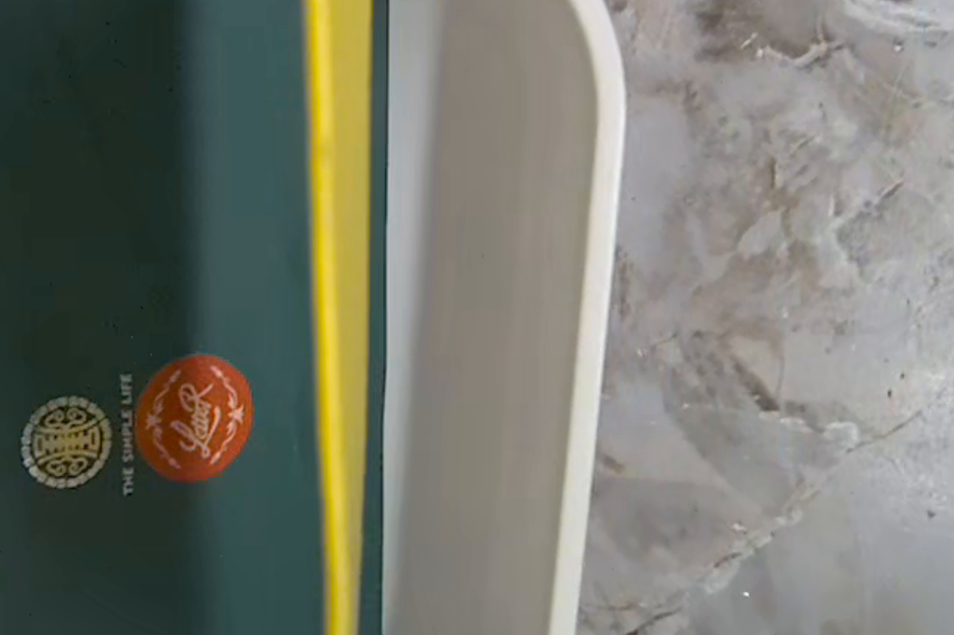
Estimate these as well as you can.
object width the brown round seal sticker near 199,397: 29 mm
